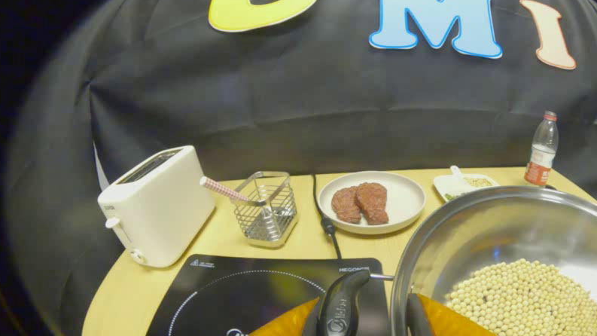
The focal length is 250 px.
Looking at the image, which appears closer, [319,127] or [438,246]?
[438,246]

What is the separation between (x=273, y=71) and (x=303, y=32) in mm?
131

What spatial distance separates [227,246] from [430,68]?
64.5 centimetres

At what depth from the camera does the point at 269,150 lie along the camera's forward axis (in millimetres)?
646

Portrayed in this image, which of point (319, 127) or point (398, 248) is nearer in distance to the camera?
point (398, 248)

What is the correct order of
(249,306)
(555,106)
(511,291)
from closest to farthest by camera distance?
(511,291)
(249,306)
(555,106)

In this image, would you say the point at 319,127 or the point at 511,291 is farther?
the point at 319,127

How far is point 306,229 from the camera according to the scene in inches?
17.52

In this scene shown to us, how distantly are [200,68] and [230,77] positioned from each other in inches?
4.13

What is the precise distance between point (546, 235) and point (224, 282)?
40.6cm

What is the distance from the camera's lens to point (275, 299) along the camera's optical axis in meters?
0.24

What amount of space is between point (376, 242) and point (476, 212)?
0.22m

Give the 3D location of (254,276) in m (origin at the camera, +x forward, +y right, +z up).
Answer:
(0.281, -0.065, -0.154)

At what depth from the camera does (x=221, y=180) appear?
27.88 inches

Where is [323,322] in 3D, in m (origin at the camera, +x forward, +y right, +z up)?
(0.102, 0.008, -0.091)

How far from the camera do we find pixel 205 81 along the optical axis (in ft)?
1.92

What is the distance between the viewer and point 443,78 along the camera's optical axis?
1.601 feet

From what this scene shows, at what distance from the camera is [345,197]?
49.4 centimetres

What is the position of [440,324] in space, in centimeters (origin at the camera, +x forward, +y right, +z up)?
(7.9, 6.5, -8.8)

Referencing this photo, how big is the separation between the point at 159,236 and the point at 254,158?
0.36 meters

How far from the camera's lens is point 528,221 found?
16.4cm

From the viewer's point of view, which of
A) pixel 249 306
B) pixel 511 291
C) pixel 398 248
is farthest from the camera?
pixel 398 248

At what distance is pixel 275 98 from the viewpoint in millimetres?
586
